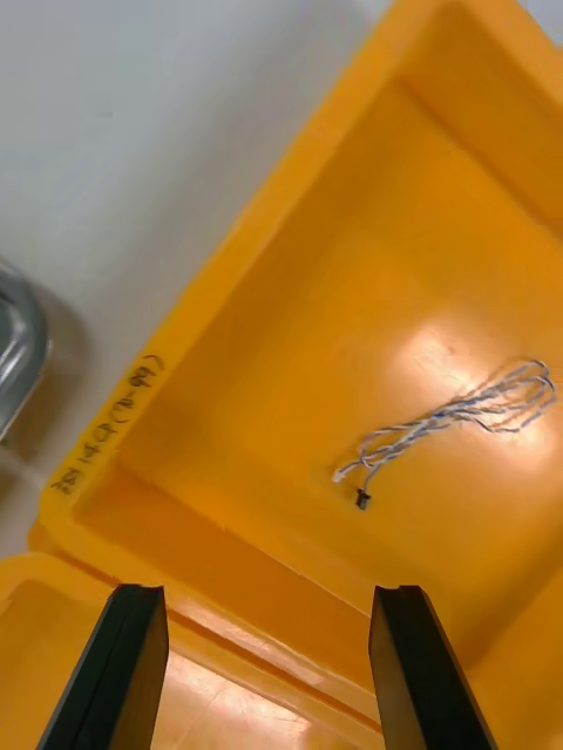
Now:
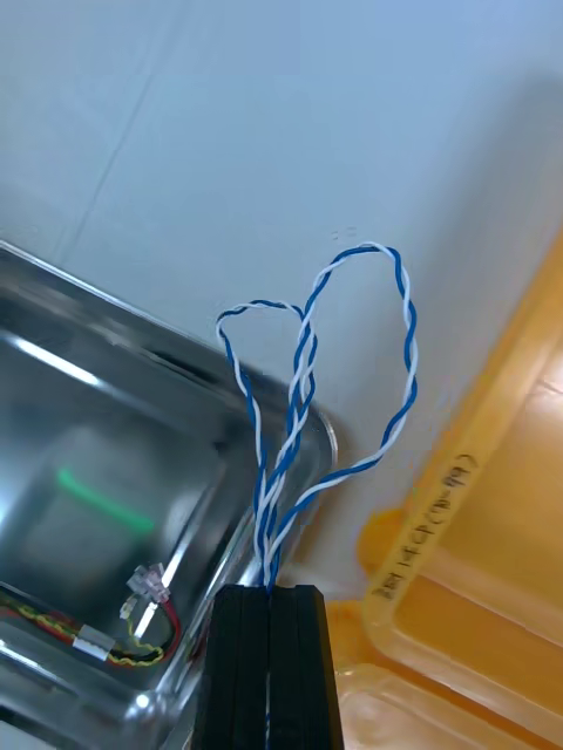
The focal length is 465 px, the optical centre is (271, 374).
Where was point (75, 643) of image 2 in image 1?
out of view
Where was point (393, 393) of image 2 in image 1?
[139, 296]
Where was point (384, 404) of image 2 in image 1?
[128, 307]
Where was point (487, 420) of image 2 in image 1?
[180, 321]
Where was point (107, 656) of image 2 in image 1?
out of view
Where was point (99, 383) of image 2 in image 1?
out of view
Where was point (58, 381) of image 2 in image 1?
out of view
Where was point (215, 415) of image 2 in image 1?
out of view
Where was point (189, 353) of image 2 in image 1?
out of view
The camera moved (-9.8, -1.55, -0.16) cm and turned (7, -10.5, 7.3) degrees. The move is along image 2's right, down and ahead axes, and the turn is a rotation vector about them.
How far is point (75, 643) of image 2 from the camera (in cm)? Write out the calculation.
Match in image 1: out of view, so can't triangulate
Depth by eye ≈ 29.4 cm
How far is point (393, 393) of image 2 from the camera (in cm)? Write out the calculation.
Match in image 1: (139, 296)
Lens distortion: small
Without the rotation = (139, 296) rotated by (-7, 10.5, -7.3) degrees = (223, 366)
Disparity in x = 223 − 393 = -170 px
Pixels from centre = 223 − 271 = -48 px
Depth = (focal length × move right − pixels from centre × move ahead) / disparity = (465 × (-9.8) − (-48) × (-0.16)) / (-170) = (-4557 − 7.68) / (-170) = -4564.68 / (-170) = 26.9 cm
